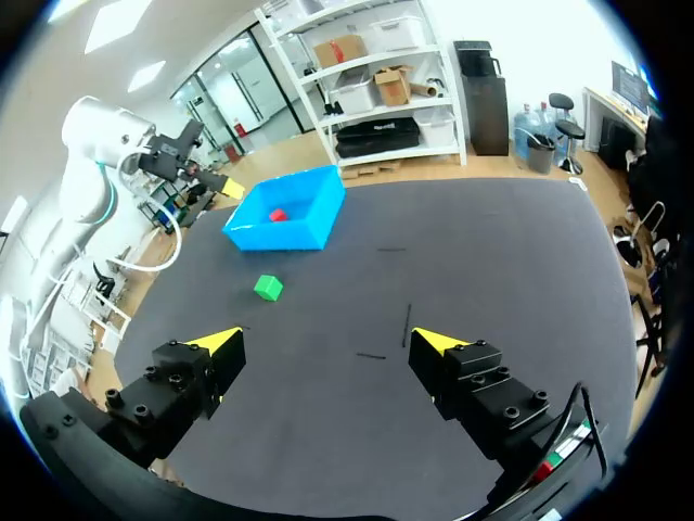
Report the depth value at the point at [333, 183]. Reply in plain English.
Its depth is about 16.7 in.
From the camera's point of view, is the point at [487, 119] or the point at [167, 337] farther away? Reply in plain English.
Farther: the point at [487, 119]
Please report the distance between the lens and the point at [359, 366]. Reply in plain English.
I'd estimate 9.8 in.
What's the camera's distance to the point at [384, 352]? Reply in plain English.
9.8 in.
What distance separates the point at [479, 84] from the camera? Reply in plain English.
The point at [479, 84] sits about 41.6 in away.
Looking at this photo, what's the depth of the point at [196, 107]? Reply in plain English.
I'd estimate 124.5 in.
